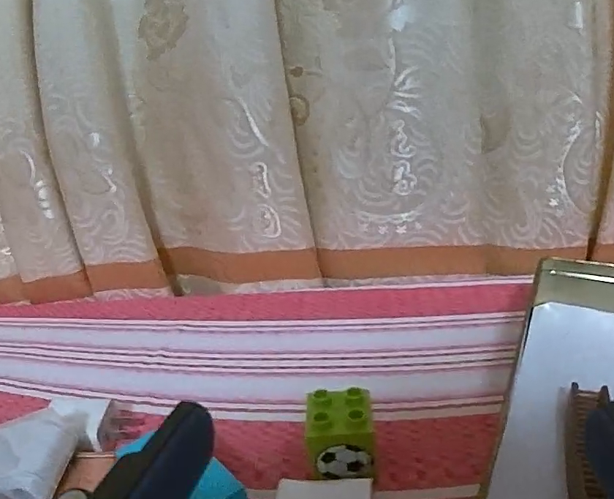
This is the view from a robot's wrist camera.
the spot at pixel (600, 64) depth from viewpoint (m): 0.310
depth to the spot at pixel (366, 129) (m): 0.365
distance camera to the spot at pixel (143, 301) (m): 0.420
deeper object, the spot at pixel (224, 116) vs the spot at pixel (41, 456): spot at pixel (224, 116)
the spot at pixel (536, 448) z-depth (m): 0.190
measured depth of the spot at pixel (83, 173) (m): 0.375
Euclidean the spot at pixel (600, 64)–the spot at pixel (224, 116) (m): 0.332
